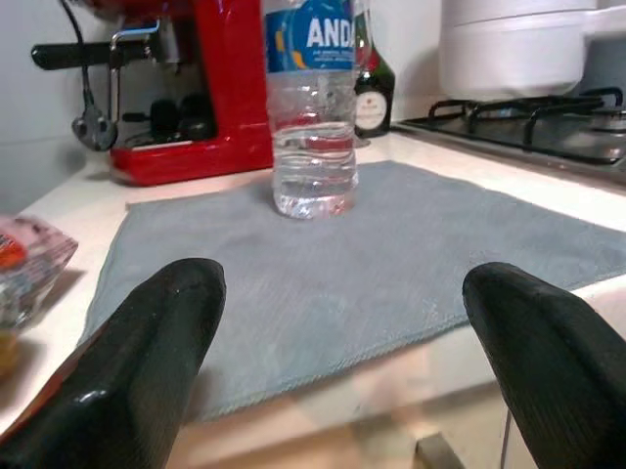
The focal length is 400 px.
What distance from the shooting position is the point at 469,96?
1.792ft

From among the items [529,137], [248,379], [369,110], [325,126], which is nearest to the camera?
[248,379]

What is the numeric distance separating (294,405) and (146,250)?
0.160 meters

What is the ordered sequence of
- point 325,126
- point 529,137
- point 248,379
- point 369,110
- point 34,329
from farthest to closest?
point 369,110, point 529,137, point 325,126, point 34,329, point 248,379

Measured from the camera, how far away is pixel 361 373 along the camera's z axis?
0.493 ft

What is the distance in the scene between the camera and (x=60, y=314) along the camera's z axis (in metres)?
0.194

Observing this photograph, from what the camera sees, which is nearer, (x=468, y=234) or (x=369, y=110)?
(x=468, y=234)

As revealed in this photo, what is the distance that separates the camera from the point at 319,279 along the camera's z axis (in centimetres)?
20.0

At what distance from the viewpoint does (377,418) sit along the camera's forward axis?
0.170 meters

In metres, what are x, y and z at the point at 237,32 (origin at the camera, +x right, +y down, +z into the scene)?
(-0.078, -0.212, 0.414)

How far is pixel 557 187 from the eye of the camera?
30.2cm

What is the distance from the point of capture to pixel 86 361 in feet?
0.198

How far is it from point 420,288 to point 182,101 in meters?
0.484

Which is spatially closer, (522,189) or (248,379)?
(248,379)

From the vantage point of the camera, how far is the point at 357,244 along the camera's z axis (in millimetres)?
235

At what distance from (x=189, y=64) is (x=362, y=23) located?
242 millimetres

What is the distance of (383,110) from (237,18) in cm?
26.5

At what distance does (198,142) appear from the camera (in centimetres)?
45.1

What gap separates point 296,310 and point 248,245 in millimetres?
84

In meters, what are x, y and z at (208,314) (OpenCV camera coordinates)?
(-0.024, 0.018, 0.092)

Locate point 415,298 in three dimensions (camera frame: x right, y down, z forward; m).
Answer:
(0.046, 0.028, 0.178)

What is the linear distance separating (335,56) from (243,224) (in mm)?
127
